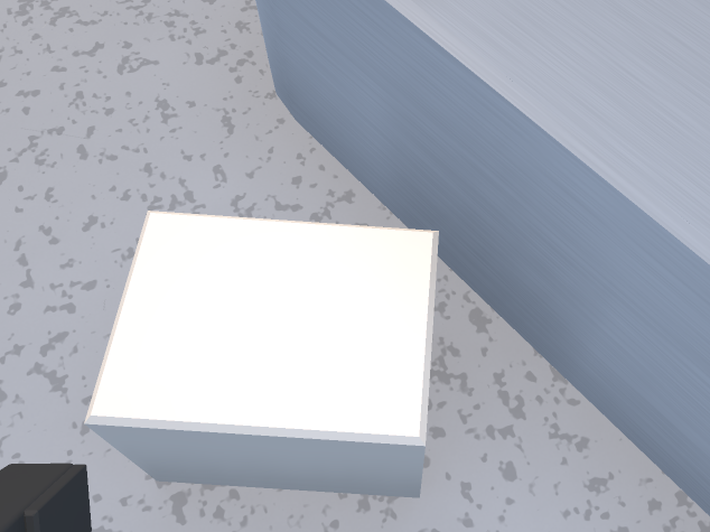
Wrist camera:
fingertip centering move for the point at column 263, row 515: Left by 1.5 in, then down by 1.6 in.
sideways offset of the block from fingertips: Left by 1.2 in.
the block vertical misalignment, end effector frame: Up by 0.3 in.
range to the point at column 216, row 442 from gripper tips: 2.3 in.
the block depth (from camera): 5.7 in.
